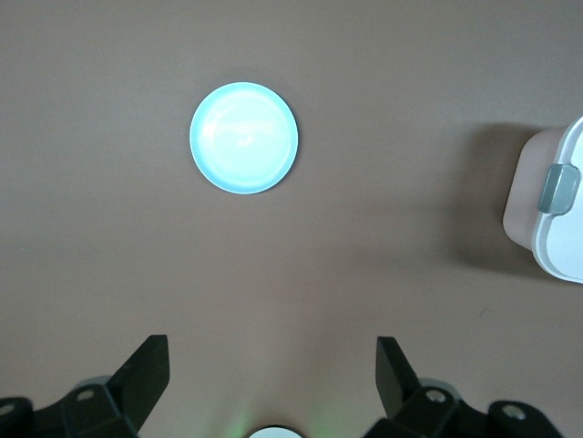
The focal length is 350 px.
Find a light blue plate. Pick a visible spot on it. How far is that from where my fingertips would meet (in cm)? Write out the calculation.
Where the fingertips would meet: pixel (272, 356), depth ≈ 16.4 cm
Light blue plate: pixel (243, 128), depth ≈ 59.9 cm
Forward = object depth - fingertip depth = 59.9 - 16.4 = 43.5 cm
Right of the fingertips ≈ -7.6 cm
Down from the fingertips ≈ -22.3 cm
Straight-line distance = √(forward² + right² + down²) = √(43.5² + (-7.6)² + (-22.3)²) = 49.5 cm
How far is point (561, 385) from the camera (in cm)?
66.9
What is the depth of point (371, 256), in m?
0.64
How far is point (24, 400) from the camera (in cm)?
10.0
